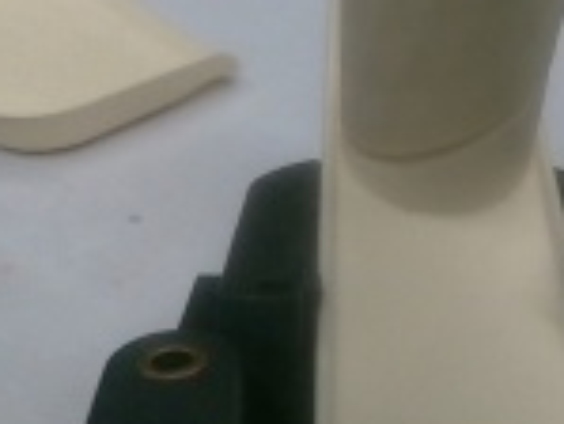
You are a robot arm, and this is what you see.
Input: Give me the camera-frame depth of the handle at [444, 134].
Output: approx. 91 mm
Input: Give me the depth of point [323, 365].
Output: approx. 81 mm
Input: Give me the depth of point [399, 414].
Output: approx. 77 mm
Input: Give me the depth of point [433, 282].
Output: approx. 86 mm
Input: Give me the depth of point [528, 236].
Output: approx. 88 mm
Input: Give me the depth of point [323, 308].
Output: approx. 86 mm
